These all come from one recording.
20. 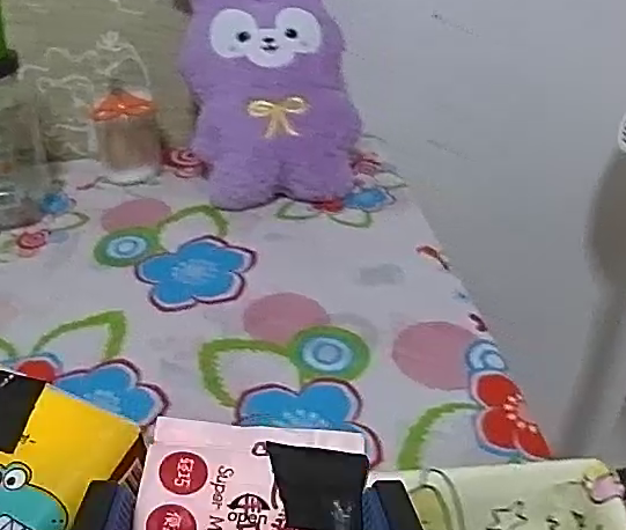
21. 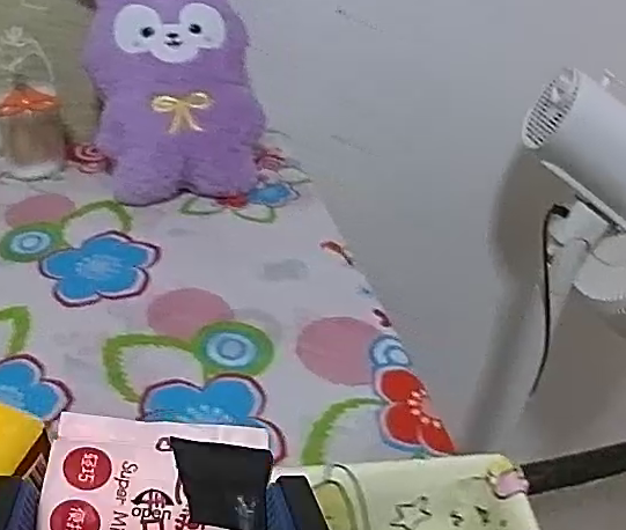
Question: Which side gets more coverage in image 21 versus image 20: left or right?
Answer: Right.

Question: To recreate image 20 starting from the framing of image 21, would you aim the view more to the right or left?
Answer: Left.

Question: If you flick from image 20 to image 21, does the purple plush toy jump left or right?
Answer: Left.

